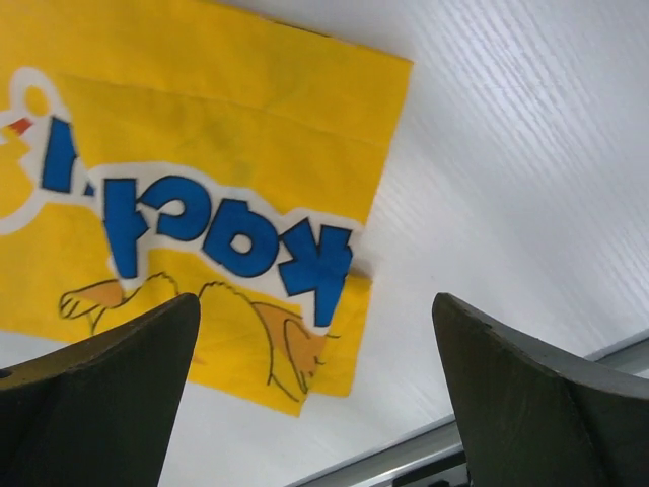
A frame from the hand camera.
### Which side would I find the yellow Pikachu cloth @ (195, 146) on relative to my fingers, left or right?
left

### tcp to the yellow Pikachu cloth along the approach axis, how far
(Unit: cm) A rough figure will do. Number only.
11

